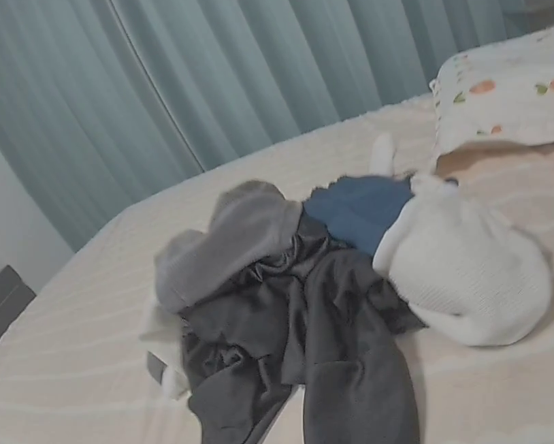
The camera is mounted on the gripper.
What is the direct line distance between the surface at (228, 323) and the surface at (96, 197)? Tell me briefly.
About 243.4 cm apart.

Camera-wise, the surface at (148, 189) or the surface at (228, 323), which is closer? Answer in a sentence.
The surface at (228, 323) is closer.

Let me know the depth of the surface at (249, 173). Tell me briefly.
Approximately 113.5 cm.

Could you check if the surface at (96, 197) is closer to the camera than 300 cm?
Yes.

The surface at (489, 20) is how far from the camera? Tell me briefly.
114.3 cm, roughly.

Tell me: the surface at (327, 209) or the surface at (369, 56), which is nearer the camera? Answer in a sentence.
Pretty sure it's the surface at (327, 209).

